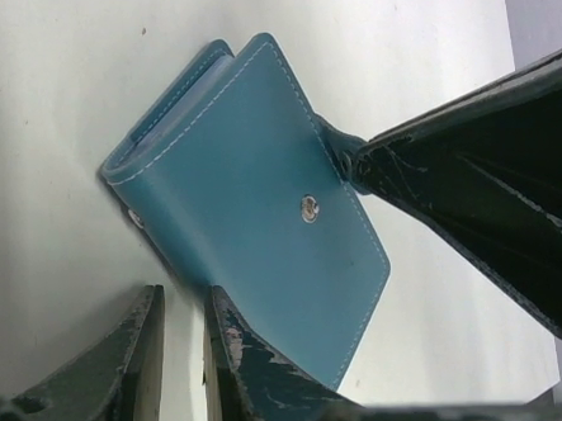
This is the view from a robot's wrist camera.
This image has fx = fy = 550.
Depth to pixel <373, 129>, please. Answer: 286 millimetres.
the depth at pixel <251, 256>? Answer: 159 millimetres.
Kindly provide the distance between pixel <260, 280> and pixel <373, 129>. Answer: 148 millimetres.
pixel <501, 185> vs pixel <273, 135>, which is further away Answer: Pixel <273, 135>.
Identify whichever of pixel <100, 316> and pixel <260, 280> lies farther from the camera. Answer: Pixel <260, 280>.
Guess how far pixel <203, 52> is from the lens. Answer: 182 millimetres.
